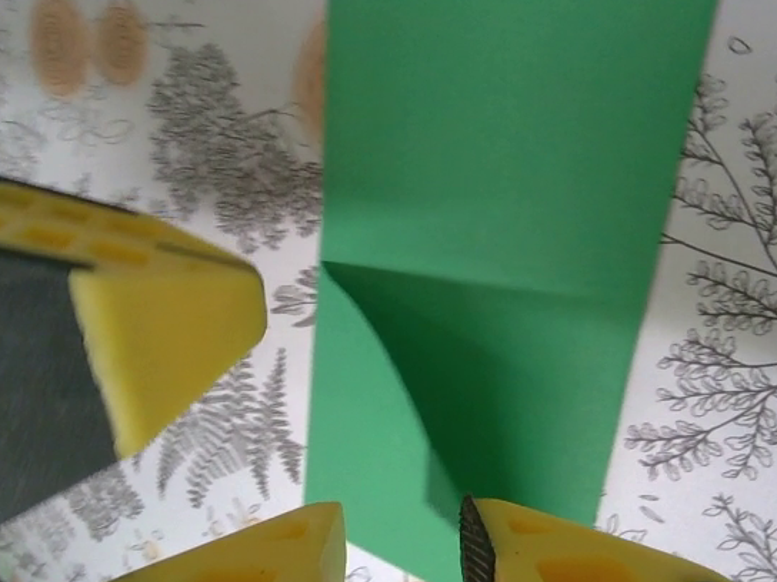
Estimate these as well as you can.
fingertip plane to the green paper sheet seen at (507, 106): 7.4 cm
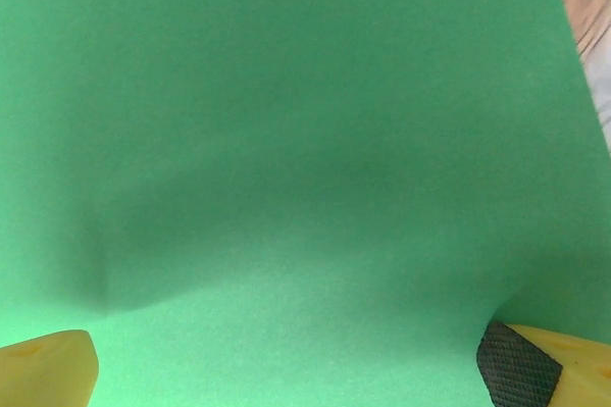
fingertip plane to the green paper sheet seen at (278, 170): 1.1 cm
